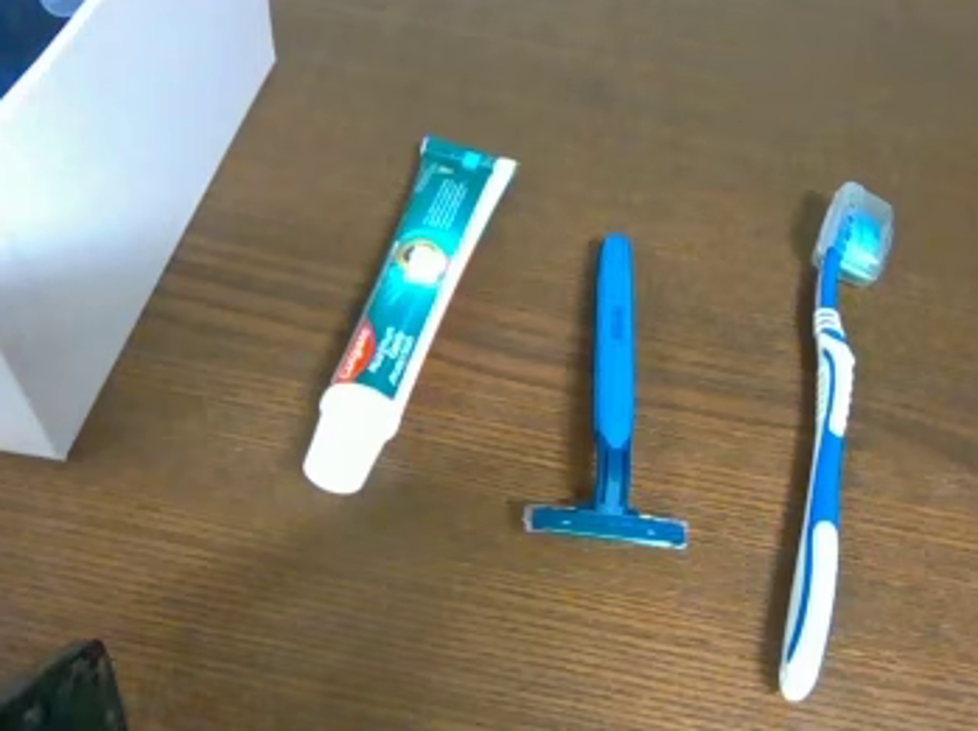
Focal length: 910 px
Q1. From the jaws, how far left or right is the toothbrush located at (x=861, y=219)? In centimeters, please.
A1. right by 10.6 centimeters

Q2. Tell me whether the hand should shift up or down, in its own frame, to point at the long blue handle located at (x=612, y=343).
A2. down

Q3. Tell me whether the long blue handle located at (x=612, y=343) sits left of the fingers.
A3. nope

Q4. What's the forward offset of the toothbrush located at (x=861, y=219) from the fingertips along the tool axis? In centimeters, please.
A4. 24.3 centimeters

